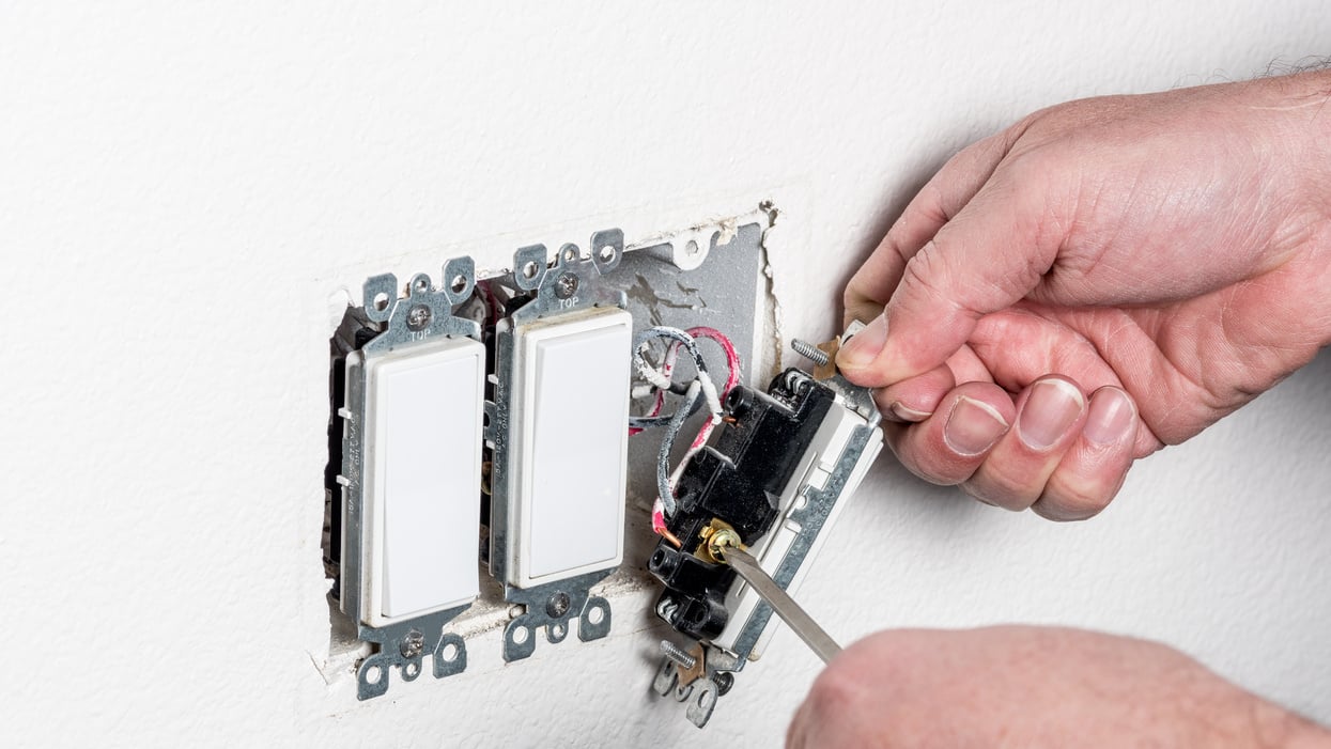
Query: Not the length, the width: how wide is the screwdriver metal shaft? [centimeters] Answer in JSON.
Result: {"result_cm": 0.5}
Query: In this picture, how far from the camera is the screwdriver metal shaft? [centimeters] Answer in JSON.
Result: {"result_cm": 50.7}
